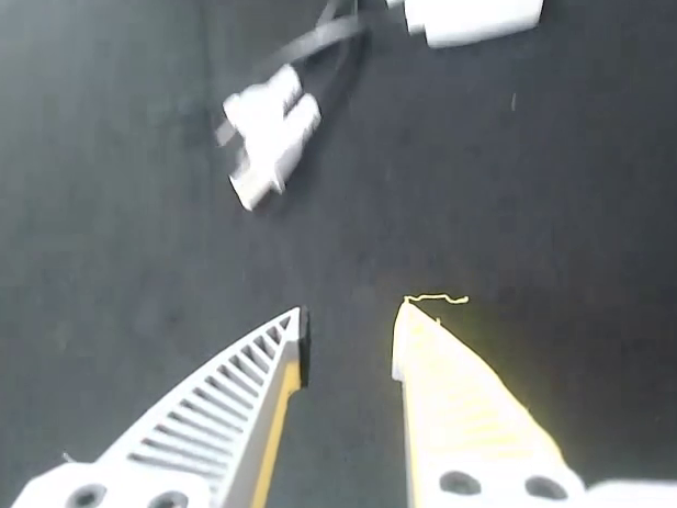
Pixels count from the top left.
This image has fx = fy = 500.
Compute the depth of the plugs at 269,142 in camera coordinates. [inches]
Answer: approximately 8.6 inches
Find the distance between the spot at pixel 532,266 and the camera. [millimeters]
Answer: approximately 184 millimeters
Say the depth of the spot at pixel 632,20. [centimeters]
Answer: approximately 21.2 centimeters
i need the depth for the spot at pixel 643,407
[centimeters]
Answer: approximately 16.1 centimeters
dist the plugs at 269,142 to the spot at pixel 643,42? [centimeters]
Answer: approximately 16.1 centimeters
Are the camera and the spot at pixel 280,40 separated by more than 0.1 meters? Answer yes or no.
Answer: yes
